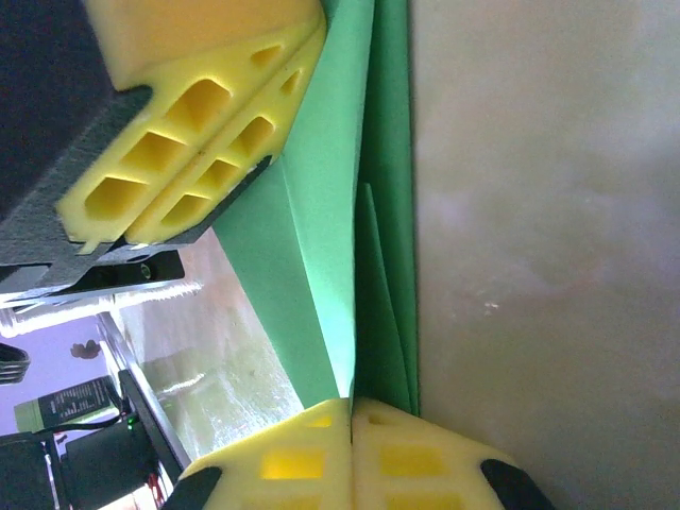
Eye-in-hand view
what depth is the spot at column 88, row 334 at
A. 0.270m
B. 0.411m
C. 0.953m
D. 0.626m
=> D. 0.626m
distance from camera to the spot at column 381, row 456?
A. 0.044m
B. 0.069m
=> B. 0.069m
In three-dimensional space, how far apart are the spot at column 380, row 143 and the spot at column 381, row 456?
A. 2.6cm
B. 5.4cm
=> B. 5.4cm
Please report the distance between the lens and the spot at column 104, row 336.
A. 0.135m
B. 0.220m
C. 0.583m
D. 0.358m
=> C. 0.583m
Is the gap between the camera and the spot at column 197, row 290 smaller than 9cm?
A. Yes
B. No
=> B. No
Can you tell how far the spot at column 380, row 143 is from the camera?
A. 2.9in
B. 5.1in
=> A. 2.9in
